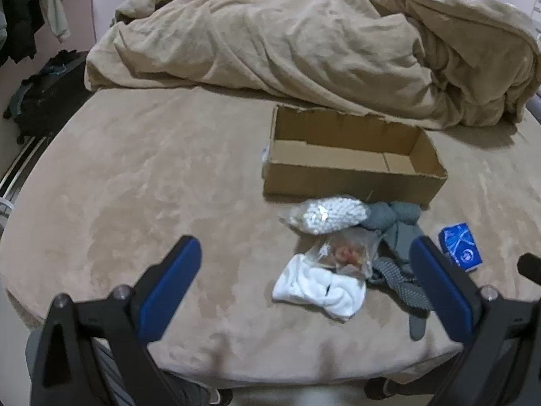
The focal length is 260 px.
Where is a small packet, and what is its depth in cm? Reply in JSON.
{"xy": [348, 251], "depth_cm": 24.9}
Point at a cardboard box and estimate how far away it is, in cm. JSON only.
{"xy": [323, 153], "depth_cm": 41.0}
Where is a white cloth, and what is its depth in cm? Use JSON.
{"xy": [302, 283], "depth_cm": 23.9}
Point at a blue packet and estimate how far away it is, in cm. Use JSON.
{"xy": [456, 241], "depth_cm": 30.8}
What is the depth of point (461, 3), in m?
0.352
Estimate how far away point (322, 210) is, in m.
0.250
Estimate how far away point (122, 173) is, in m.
0.320
